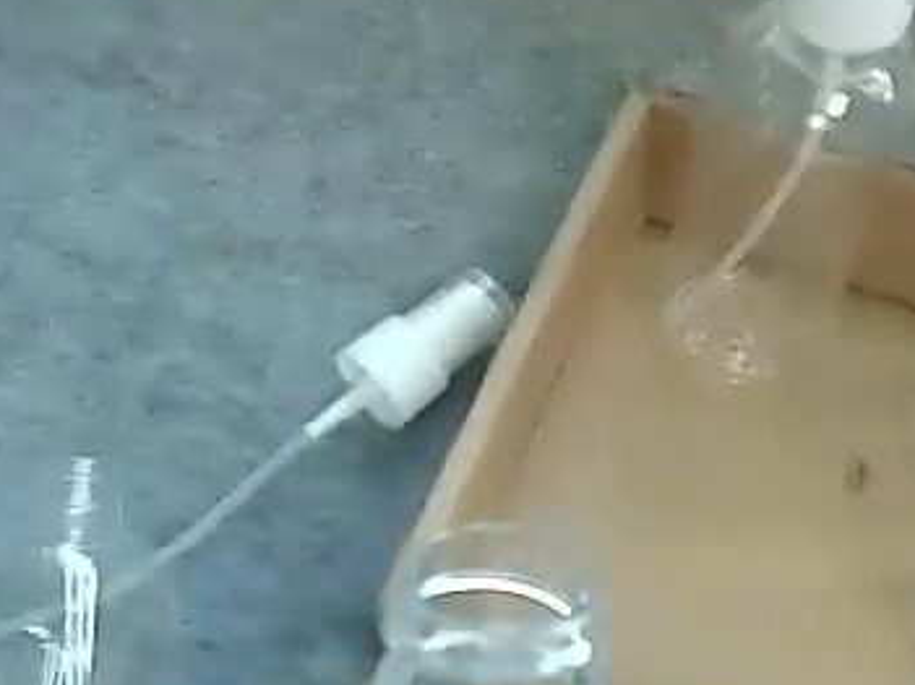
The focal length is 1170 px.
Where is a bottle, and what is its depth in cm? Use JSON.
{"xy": [814, 87], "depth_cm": 21.9}
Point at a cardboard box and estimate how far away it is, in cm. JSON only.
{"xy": [775, 537], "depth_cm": 27.6}
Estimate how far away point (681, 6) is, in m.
0.365
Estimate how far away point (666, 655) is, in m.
0.260
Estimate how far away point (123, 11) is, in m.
0.352
